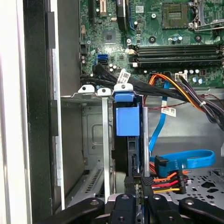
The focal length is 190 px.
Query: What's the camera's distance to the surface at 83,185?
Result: Roughly 24.9 cm from the viewpoint.
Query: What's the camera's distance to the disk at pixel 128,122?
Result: Roughly 16.9 cm from the viewpoint.
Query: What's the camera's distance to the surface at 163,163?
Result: Roughly 17.6 cm from the viewpoint.
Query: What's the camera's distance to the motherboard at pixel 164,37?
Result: Roughly 30.2 cm from the viewpoint.
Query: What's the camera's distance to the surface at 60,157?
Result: Roughly 16.7 cm from the viewpoint.
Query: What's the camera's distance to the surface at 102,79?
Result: Roughly 26.2 cm from the viewpoint.
